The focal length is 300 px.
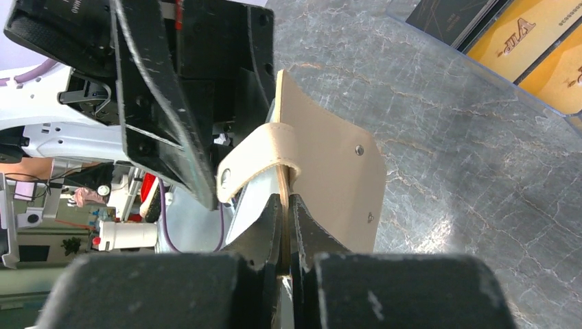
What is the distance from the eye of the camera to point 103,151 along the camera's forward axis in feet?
1.456

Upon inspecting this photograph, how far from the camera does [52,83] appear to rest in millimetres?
293

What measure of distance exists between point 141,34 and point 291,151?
0.318 ft

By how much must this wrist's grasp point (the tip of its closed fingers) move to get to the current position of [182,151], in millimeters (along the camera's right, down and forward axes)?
(-57, -25, 12)

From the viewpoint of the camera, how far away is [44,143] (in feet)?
1.337

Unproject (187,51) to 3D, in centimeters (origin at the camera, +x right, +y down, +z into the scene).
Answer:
(-6.0, -6.8, 17.4)

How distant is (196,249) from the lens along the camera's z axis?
712mm

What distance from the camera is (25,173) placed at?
2.313 ft

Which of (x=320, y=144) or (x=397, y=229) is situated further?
(x=397, y=229)

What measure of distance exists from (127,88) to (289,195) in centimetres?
11.4

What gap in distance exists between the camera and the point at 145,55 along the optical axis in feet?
0.489

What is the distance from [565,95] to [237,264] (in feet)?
0.892

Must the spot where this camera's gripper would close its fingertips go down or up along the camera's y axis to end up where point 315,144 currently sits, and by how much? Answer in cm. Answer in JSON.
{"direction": "up", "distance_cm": 2.9}

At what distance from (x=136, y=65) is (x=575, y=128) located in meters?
0.301

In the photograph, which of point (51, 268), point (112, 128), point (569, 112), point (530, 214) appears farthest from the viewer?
point (51, 268)

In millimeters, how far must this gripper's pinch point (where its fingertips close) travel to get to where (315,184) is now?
22

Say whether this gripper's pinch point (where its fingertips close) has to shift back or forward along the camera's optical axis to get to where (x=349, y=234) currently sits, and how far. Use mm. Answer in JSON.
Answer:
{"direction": "forward", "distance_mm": 29}

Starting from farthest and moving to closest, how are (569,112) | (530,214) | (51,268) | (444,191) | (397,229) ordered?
1. (51,268)
2. (397,229)
3. (444,191)
4. (530,214)
5. (569,112)

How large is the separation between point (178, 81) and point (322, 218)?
10.8 centimetres

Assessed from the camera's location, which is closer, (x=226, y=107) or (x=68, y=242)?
(x=226, y=107)

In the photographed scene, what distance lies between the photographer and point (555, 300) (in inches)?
8.35

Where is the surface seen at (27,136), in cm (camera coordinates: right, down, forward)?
(-35.8, -4.0, 40.0)

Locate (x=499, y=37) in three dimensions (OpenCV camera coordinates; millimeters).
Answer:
(189, -116, 264)

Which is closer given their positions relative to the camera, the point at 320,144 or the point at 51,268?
the point at 320,144

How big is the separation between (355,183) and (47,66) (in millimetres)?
333

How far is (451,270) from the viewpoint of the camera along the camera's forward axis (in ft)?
0.107

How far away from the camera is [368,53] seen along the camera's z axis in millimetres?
391
